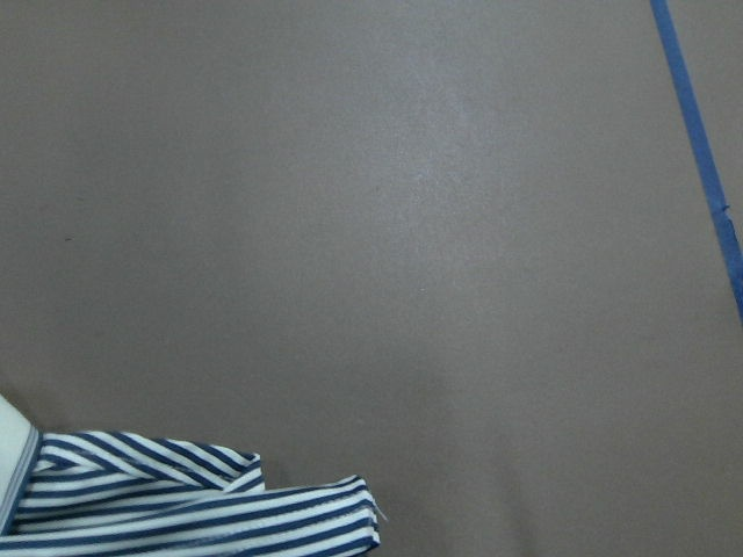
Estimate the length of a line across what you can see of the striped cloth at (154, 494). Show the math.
Actual size: about 14.2 cm
Edges: (23, 494), (369, 494)
Size in the image = 369 - 23 = 346 px
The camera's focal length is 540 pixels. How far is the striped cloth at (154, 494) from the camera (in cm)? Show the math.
Distance from the camera = focal length * actual size / size in the image = 540 * 14.2 / 346 = 22.2 cm
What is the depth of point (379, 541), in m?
0.210
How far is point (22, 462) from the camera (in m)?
0.220
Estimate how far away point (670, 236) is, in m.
0.273
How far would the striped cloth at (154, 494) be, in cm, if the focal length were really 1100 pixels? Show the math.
Distance from the camera = focal length * actual size / size in the image = 1100 * 14.2 / 346 = 45.1 cm
